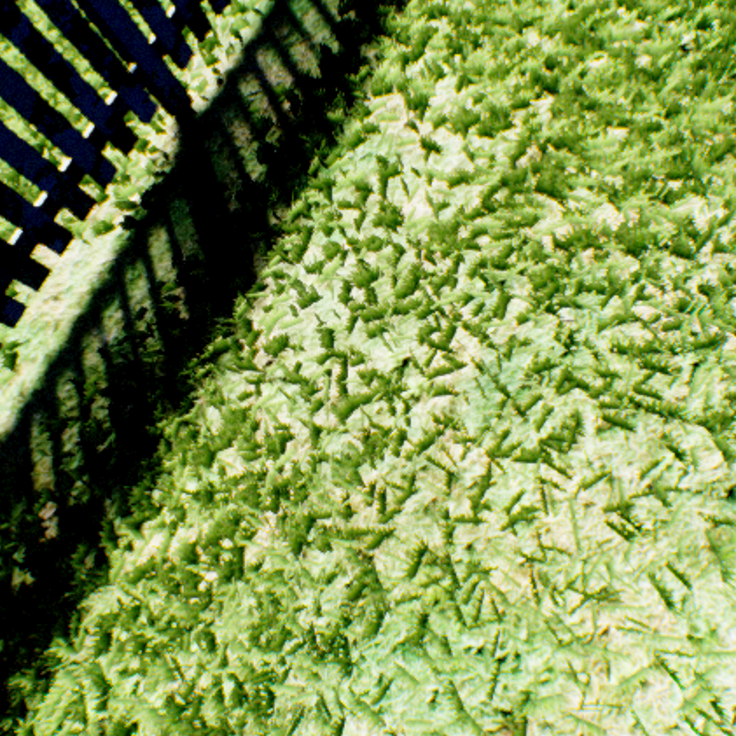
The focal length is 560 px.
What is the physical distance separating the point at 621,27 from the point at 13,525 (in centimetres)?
327

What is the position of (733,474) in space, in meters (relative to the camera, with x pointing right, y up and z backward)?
(0.98, -0.27, -1.68)

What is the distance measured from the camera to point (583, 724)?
5.18 feet

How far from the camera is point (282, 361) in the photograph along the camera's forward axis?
85.5 inches

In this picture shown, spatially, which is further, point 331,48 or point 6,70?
point 331,48

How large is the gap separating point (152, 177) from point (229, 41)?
3.25 ft

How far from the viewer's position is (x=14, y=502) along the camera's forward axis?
7.80 feet

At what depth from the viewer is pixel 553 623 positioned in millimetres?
1666

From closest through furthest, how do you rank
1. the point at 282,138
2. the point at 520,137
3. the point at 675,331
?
1. the point at 675,331
2. the point at 520,137
3. the point at 282,138

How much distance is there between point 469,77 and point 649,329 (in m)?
1.32

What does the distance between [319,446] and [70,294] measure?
1.65 meters

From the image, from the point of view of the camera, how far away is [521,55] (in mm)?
2315

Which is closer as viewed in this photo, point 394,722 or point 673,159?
point 394,722

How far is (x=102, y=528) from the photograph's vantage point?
2.19m

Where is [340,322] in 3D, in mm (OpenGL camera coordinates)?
(-114, 180, -2103)

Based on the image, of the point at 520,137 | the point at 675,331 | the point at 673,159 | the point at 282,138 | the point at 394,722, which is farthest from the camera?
the point at 282,138

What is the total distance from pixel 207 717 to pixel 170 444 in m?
0.91

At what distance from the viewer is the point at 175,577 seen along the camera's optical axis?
2017 mm

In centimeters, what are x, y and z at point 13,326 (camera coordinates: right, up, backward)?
(-169, 20, -250)

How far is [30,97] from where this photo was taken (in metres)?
2.17

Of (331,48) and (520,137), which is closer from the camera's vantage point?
(520,137)

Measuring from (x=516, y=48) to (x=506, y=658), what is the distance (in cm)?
226

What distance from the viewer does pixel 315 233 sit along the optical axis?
7.73 ft
